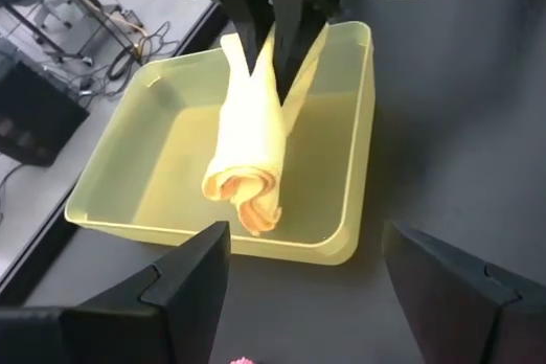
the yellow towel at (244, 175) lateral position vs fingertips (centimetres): left by 3
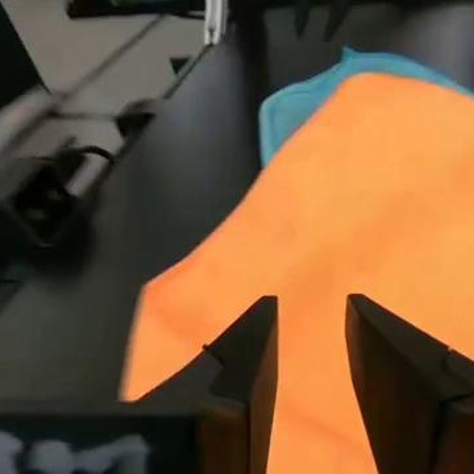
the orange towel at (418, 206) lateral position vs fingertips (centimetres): right by 8
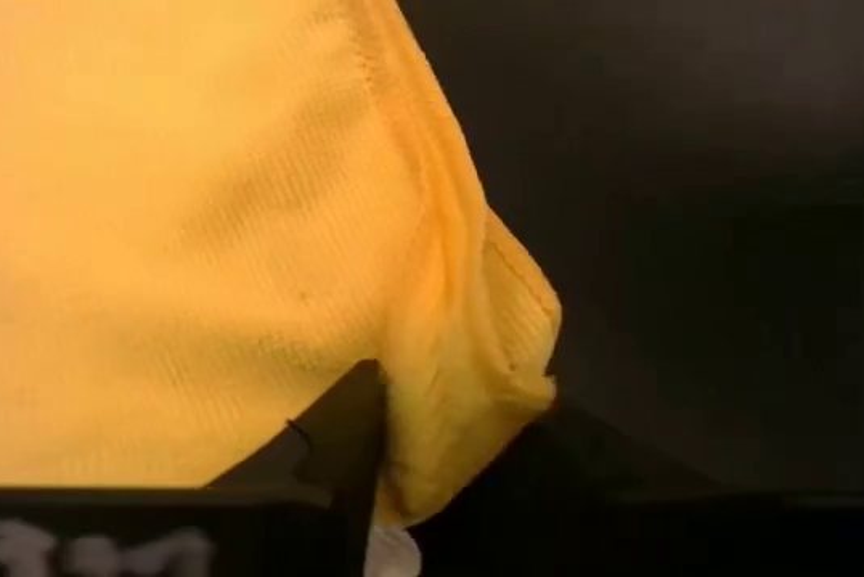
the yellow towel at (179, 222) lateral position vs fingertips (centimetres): left by 6
